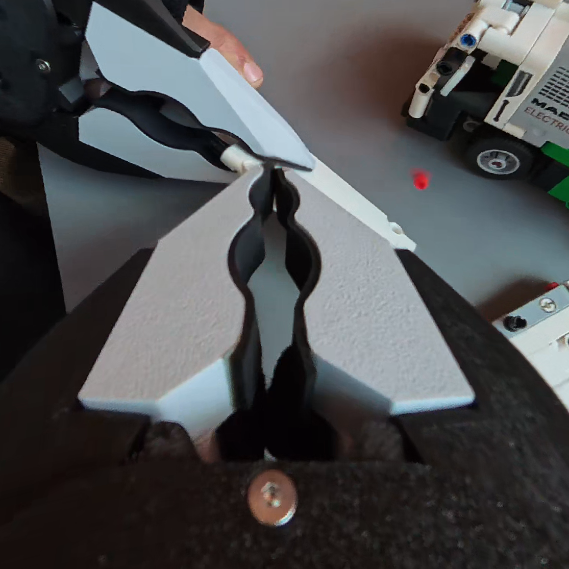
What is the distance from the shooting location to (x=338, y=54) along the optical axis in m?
0.218

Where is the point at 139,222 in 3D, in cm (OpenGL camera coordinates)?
(-7.3, 3.3, -20.1)

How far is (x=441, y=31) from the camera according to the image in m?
0.218

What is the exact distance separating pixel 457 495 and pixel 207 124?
142mm

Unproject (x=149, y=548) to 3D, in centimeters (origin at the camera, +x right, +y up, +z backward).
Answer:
(-1.5, -2.8, -5.1)

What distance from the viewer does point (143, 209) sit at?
20.2 centimetres

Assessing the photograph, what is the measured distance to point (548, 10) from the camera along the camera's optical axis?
13.0 cm

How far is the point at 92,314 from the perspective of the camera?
0.081 m

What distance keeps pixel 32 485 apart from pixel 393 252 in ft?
0.248

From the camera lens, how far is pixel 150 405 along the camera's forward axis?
0.222 ft

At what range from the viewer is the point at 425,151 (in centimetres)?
20.2

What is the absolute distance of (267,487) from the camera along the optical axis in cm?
5.7

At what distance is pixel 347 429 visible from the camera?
0.080 metres

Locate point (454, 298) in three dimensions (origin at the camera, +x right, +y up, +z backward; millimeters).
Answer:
(34, -2, -85)
